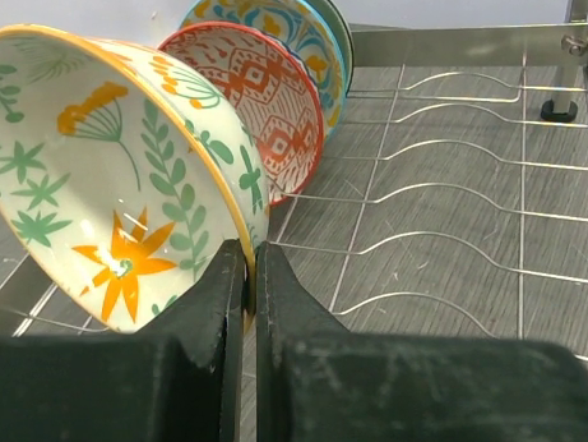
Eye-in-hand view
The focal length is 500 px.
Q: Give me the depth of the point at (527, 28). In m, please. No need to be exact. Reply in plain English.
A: The point at (527, 28) sits about 0.34 m away.
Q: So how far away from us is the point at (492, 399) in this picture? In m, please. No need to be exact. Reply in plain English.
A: The camera is 0.03 m from the point at (492, 399).
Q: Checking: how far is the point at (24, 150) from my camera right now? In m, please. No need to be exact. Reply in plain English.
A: 0.17 m.
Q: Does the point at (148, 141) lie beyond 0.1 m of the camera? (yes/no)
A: yes
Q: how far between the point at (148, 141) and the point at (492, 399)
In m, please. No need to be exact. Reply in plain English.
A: I'd say 0.16 m.
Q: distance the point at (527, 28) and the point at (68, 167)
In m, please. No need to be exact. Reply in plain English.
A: Roughly 0.31 m in a straight line.
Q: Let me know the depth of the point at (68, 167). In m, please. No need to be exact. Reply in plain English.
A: It's 0.18 m away.
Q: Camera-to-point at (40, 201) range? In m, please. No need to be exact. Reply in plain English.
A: Close to 0.18 m.
